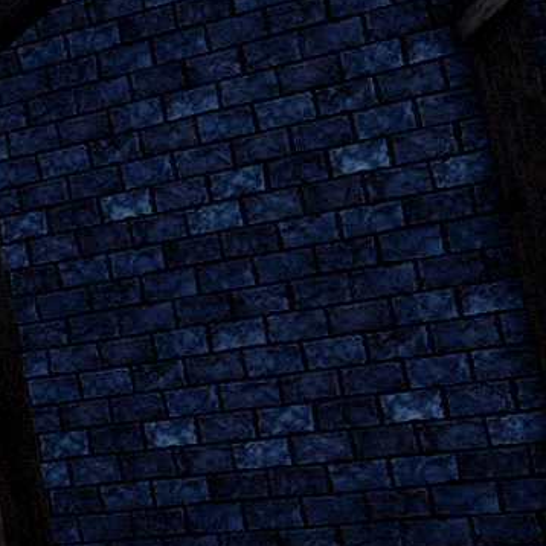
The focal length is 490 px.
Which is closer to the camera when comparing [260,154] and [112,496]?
[260,154]

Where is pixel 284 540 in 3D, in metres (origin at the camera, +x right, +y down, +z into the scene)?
(0.04, 1.61, 3.40)

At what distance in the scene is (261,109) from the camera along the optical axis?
2.93 metres

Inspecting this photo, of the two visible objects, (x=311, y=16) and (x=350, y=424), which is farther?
(x=350, y=424)

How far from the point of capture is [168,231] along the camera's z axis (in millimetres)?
3092

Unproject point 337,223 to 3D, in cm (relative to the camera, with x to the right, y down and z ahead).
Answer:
(38, -32, 303)

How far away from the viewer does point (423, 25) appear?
2.80 meters

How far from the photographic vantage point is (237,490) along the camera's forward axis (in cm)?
336

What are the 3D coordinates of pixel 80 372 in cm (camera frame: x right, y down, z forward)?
(-131, 66, 329)

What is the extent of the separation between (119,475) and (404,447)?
1815 millimetres

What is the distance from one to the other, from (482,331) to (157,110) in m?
2.35

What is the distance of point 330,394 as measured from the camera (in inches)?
127

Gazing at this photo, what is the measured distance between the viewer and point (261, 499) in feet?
11.0

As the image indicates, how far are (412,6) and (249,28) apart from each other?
96cm

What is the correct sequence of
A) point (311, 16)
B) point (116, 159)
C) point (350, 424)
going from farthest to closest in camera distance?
1. point (350, 424)
2. point (116, 159)
3. point (311, 16)

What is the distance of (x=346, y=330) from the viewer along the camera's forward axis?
314 centimetres

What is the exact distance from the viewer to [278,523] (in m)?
3.38

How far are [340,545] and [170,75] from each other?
10.1ft

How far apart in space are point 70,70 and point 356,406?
280cm

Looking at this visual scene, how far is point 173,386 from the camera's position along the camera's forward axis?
3269 millimetres

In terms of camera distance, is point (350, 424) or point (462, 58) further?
point (350, 424)

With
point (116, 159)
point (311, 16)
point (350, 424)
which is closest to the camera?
point (311, 16)

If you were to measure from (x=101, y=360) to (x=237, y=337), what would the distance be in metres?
0.93
